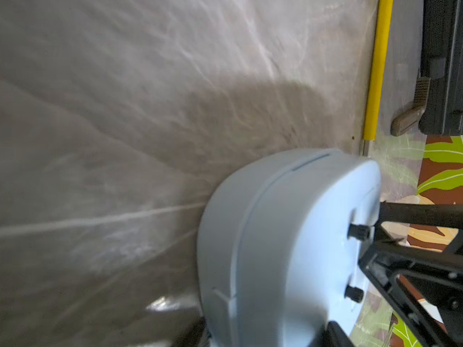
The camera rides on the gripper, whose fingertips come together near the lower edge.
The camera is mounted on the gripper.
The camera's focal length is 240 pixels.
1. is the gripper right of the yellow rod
No
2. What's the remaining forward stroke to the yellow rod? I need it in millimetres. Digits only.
145
